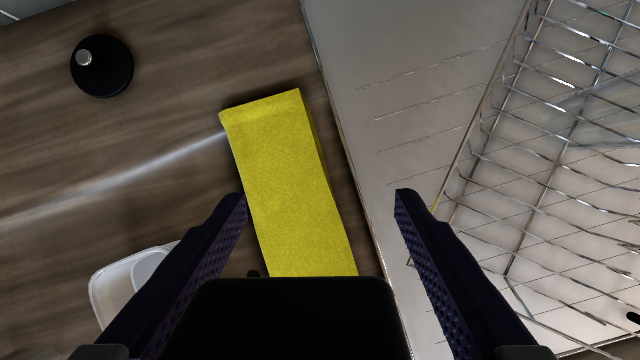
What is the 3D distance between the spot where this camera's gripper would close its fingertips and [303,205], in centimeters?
17.2

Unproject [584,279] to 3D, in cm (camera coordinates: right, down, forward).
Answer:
(29.2, 11.0, 33.7)

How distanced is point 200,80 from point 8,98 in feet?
0.751

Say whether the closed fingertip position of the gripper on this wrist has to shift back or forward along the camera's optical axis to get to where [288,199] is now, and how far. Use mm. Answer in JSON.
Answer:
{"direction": "forward", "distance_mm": 171}

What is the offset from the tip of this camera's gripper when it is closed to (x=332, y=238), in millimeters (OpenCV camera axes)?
(14, 51, 169)

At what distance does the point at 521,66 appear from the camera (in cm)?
31.4

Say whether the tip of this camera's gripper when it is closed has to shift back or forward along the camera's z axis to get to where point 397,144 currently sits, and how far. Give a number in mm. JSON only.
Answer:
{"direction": "forward", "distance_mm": 173}

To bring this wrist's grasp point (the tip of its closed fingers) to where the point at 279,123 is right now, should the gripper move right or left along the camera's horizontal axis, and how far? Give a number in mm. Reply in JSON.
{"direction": "left", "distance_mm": 45}

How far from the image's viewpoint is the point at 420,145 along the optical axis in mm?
340

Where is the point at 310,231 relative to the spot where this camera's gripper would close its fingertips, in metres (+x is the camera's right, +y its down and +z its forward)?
(-0.011, 0.044, 0.171)

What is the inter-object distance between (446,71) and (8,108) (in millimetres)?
506

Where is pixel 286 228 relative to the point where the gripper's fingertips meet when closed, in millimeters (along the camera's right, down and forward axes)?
(-37, 41, 171)

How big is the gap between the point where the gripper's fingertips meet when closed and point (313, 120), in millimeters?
195

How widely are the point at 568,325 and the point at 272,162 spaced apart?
37.5 centimetres

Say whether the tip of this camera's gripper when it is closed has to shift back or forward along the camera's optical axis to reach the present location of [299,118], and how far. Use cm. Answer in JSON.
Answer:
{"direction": "forward", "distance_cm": 16.6}

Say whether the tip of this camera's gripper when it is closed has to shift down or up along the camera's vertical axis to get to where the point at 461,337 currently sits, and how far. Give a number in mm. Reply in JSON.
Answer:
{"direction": "down", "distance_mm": 29}

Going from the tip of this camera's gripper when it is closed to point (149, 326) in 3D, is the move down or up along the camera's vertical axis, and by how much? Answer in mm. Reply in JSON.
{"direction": "down", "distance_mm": 26}

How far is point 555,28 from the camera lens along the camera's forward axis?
0.332 m

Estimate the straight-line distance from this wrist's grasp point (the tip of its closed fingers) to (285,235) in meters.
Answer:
0.182

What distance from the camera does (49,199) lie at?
0.358m
